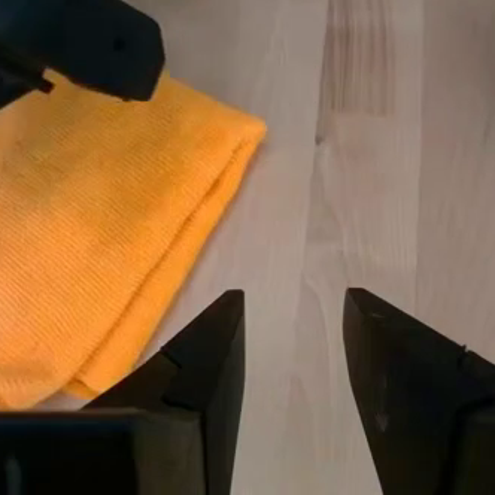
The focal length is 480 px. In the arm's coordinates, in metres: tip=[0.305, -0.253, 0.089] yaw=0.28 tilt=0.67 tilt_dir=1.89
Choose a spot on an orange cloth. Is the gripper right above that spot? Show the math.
Orange cloth: pixel (14, 255)
Going straight down, the gripper lands at: (280, 350)
Error right in the image ≈ -0.116 m
Error up in the image ≈ 0.042 m
Image right, in the arm's axes = (cos(yaw), sin(yaw)) = (cos(0.28), sin(0.28)) = (0.961, 0.276)
Image up, in the arm's axes = (-sin(yaw), cos(yaw)) = (-0.276, 0.961)
Move = error right × image right + error up × image up = -0.116 × (0.961, 0.276) + 0.042 × (-0.276, 0.961) = (-0.123, 0.008) m
Target = tip + move = (0.305, -0.253) + (-0.123, 0.008) = (0.182, -0.245) m
Distance to move = √((-0.123)² + 0.008²) = 0.123 m
Lined up (within 0.02 m)? 0.123 ≥ 0.02, so no
